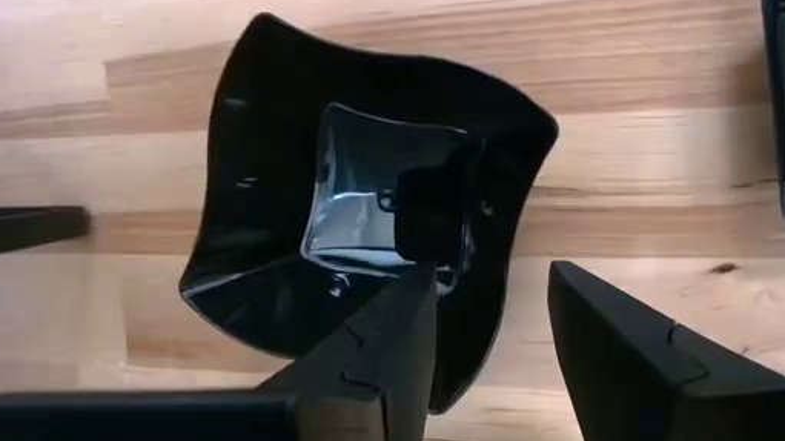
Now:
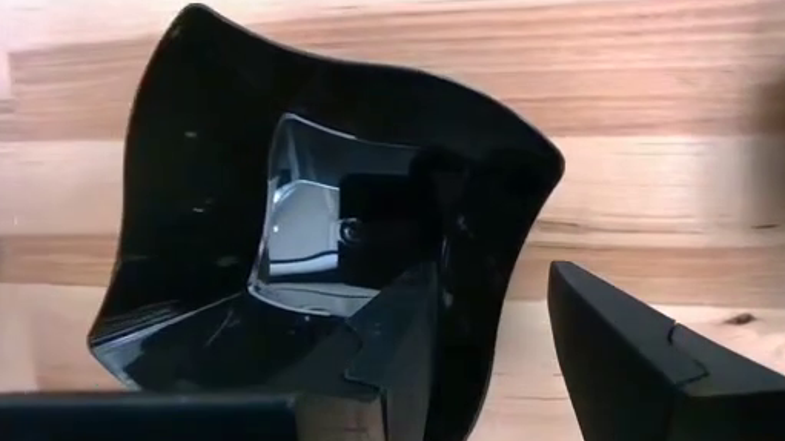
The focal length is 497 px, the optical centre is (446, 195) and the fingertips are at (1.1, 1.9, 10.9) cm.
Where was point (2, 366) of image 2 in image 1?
[98, 323]
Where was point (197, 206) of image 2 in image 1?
[243, 182]
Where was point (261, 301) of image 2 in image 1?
[311, 262]
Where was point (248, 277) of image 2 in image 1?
[300, 242]
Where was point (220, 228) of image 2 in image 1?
[283, 200]
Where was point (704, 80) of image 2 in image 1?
[683, 62]
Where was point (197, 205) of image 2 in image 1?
[243, 181]
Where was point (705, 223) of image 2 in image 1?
[690, 185]
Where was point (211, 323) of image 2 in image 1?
[274, 278]
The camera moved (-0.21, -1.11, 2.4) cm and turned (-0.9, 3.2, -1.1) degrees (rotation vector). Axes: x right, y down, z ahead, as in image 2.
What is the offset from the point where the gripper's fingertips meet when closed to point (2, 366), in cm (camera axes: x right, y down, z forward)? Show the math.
In image 1: (98, 323)
Lens distortion: small
Corrected for the turn = (98, 323) rotated by (0.9, -3.2, 1.1) degrees = (54, 313)
Shift in y = 313 − 366 = -53 px
Pixels from centre = 313 − 195 = 118 px
Depth = (focal length × move down − pixels from centre × move ahead) ÷ shift = (497 × (-1.11) − 118 × 2.4) ÷ (-53) = (-551.67 − 283.2) ÷ (-53) = -834.87 ÷ (-53) = 15.8 cm
Right of the camera ≈ -14.3 cm
Down from the camera ≈ 5.5 cm
From the fingertips = (right, down, depth) − fingertips = (-14.3, 5.5, 15.8) − (1.1, 1.9, 10.9) = (-15.4, 3.6, 4.9) cm
Between the fingers? no
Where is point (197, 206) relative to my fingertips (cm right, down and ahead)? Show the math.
In image 1: (243, 182)
Lens distortion: small
Corrected for the turn = (243, 182) rotated by (0.9, -3.2, 1.1) degrees = (210, 169)
Shift in y = 169 − 206 = -37 px
Pixels from centre = 169 − 195 = -26 px
Depth = (focal length × move down − pixels from centre × move ahead) ÷ shift = (497 × (-1.11) − (-26) × 2.4) ÷ (-37) = (-551.67 − (-62.4)) ÷ (-37) = -489.27 ÷ (-37) = 13.2 cm
Right of the camera = (x − centre x) × depth ÷ focal length = (197 − 446) × 13.2 ÷ 497 = -6.6 cm
Down from the camera = (y − centre y) × depth ÷ focal length = (206 − 195) × 13.2 ÷ 497 = 0.3 cm
From the fingertips = (right, down, depth) − fingertips = (-6.6, 0.3, 13.2) − (1.1, 1.9, 10.9) = (-7.7, -1.6, 2.3) cm
Between the fingers? no
